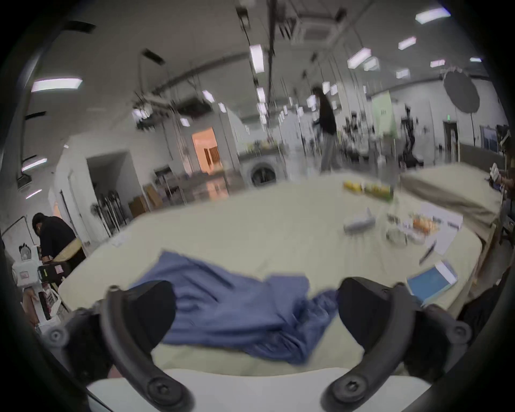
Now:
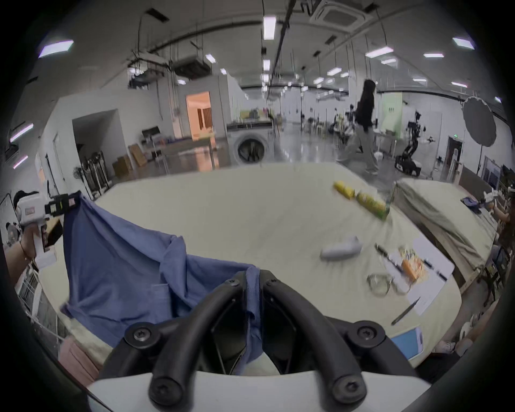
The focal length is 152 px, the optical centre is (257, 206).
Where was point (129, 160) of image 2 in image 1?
[144, 200]
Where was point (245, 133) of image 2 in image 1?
[255, 161]
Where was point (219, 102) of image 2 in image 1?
[223, 137]
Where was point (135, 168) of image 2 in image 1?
[151, 207]
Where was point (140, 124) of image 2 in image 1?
[152, 164]
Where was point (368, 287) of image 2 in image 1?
[389, 244]
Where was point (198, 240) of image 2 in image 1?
[238, 240]
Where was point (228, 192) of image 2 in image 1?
[254, 206]
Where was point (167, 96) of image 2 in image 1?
[174, 136]
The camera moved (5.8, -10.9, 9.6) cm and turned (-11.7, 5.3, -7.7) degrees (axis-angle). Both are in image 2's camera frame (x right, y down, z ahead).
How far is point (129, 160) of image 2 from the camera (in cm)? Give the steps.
Same point in image 1: (144, 200)
Lens distortion: too large to triangulate
Depth ≈ 388.4 cm
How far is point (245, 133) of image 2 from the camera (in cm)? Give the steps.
Same point in image 1: (255, 161)
Lens distortion: too large to triangulate
Depth ≈ 176.1 cm
